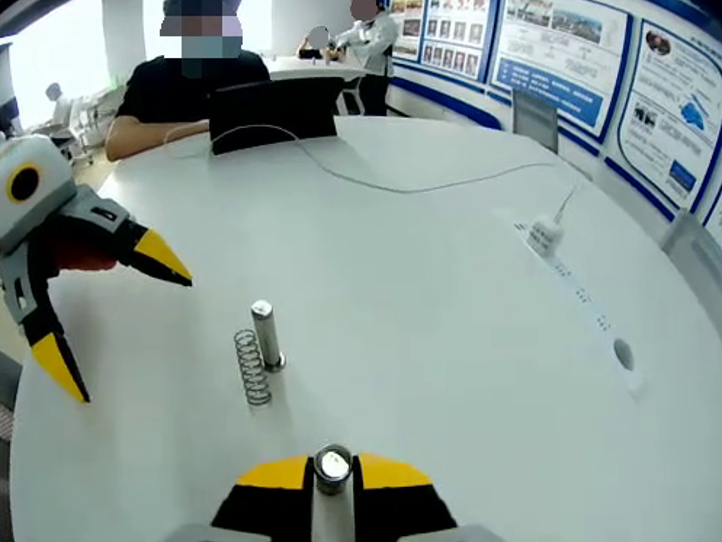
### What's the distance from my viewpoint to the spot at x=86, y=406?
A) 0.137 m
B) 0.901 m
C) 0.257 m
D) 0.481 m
A

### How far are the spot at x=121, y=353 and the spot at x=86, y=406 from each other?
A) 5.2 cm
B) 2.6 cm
A

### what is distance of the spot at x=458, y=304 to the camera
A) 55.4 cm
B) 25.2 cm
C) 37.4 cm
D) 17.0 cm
B

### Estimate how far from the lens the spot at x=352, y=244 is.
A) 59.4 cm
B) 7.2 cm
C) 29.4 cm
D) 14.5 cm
C

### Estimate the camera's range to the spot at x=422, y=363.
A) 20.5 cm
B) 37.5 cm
A

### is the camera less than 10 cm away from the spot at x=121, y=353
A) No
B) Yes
A

